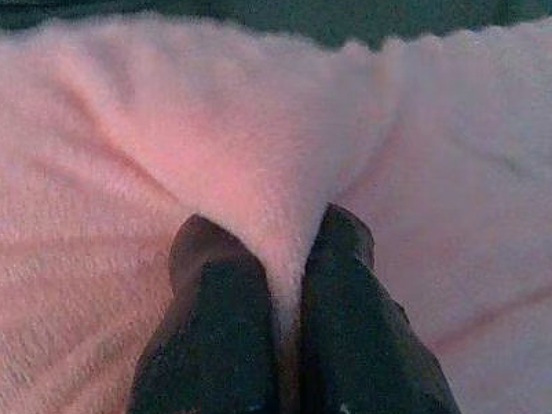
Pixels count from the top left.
1. depth from camera for the spot at pixel (131, 149)
Options: 7.5 centimeters | 17.0 centimeters | 11.3 centimeters
11.3 centimeters
2. How far is the spot at pixel (269, 198) from where the picture was taken?
Options: 13.4 centimeters | 8.1 centimeters
8.1 centimeters
3. I'd like to know which is nearer the camera: the spot at pixel (70, 285) or the spot at pixel (326, 356).
Options: the spot at pixel (326, 356) | the spot at pixel (70, 285)
the spot at pixel (326, 356)
4. i need the depth for the spot at pixel (87, 227)
Options: 37.4 centimeters | 20.2 centimeters | 10.9 centimeters
10.9 centimeters
5. What's the straight distance from the spot at pixel (355, 372) over to the spot at pixel (87, 227)?
Options: 3.9 centimeters | 6.9 centimeters | 12.1 centimeters
6.9 centimeters
6. Distance of the spot at pixel (248, 359) from camera < 3 centimeters?
Options: No | Yes
No
